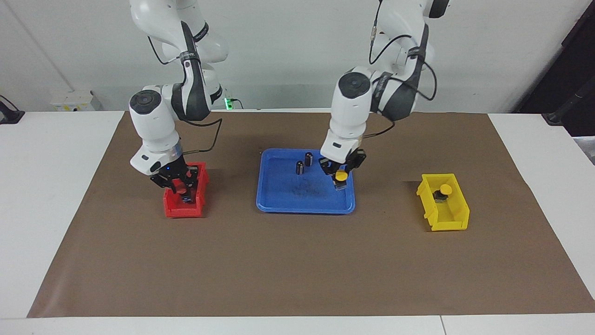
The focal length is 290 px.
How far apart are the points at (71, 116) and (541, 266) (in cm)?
181.1
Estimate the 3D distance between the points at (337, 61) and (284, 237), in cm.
125.8
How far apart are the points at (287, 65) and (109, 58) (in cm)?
104.6
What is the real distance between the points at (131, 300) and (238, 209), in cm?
38.9
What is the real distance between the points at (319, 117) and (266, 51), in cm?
71.6
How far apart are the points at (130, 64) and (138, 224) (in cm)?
122.8
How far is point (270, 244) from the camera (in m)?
0.900
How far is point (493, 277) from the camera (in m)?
0.855
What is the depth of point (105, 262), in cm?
85.9
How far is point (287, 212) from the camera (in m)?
0.961
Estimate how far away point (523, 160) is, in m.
1.120
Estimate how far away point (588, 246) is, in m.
0.928
